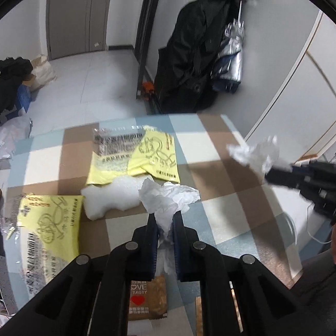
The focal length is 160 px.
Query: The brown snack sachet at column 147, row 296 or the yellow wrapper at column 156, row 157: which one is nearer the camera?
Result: Comparing how far the brown snack sachet at column 147, row 296 and the yellow wrapper at column 156, row 157 are from the camera, the nearer is the brown snack sachet.
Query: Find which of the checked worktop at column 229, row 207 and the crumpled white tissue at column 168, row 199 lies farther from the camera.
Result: Of the checked worktop at column 229, row 207 and the crumpled white tissue at column 168, row 199, the one farther from the camera is the checked worktop.
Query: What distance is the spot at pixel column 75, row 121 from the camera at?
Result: The spot at pixel column 75, row 121 lies at roughly 80.2cm from the camera.
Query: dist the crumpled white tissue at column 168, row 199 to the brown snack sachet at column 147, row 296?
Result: distance from the crumpled white tissue at column 168, row 199 to the brown snack sachet at column 147, row 296 is roughly 11.3cm
